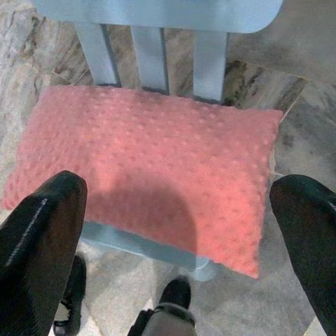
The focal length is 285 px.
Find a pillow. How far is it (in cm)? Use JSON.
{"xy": [148, 172], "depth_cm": 38.7}
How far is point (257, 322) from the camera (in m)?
0.62
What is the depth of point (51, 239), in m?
0.07
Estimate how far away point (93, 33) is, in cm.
41.7
